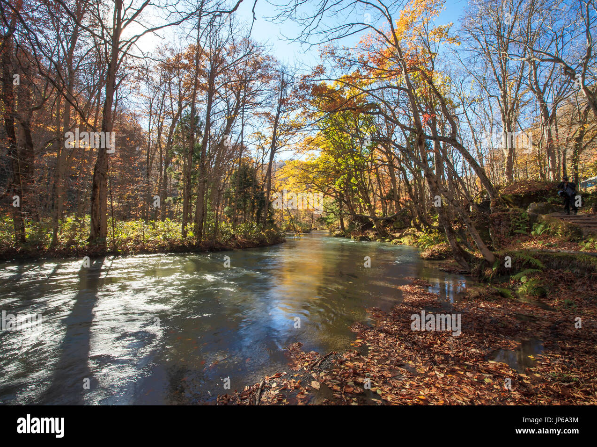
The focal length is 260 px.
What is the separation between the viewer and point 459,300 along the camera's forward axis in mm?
6612

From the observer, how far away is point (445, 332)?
4.56 m

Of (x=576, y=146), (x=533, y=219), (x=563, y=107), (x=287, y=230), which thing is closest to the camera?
(x=533, y=219)

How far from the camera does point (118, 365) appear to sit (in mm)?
3587

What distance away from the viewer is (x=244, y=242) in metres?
19.2

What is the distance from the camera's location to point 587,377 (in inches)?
117

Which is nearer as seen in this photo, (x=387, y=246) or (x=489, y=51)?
(x=489, y=51)

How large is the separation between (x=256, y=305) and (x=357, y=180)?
17670mm

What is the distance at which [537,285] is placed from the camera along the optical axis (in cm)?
671

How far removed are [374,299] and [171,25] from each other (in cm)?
678

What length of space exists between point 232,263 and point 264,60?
14.1 meters

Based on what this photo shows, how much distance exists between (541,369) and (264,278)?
7.60 meters

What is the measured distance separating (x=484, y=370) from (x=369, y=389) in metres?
1.54

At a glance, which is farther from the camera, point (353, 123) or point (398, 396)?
point (353, 123)

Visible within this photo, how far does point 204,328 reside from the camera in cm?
495

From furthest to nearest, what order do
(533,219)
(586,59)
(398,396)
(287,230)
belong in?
(287,230), (533,219), (586,59), (398,396)

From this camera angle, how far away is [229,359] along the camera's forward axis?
12.4ft

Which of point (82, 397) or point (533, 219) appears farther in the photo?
point (533, 219)

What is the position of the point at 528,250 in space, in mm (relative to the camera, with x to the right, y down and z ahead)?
(7344, 860, 8355)

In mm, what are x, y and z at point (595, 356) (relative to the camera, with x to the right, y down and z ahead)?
(3997, 1784, 3518)

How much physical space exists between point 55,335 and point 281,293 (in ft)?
15.9

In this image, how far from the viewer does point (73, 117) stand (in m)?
16.2
